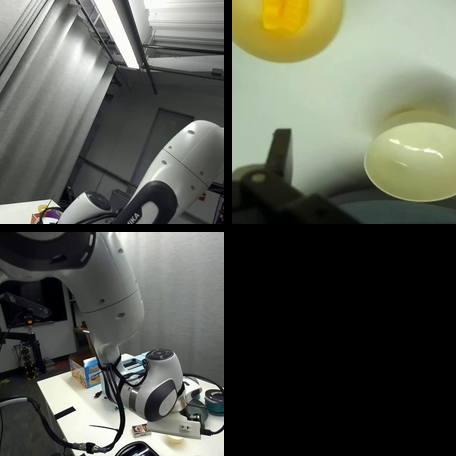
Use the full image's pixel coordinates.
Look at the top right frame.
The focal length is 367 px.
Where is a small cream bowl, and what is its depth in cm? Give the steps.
Pixel: (422, 160)
Opposite edges: (387, 194), (452, 127)
Size in pixels = √((452 - 387)² + (194 - 127)²) = 93 px
Real size ≈ 7.4 cm
Distance = focal length · real size / size in pixels = 367 · 7.4 / 93 = 29.2 cm
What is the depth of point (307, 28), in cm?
24.1
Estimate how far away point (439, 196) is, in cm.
29.1
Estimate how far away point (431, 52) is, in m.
0.257
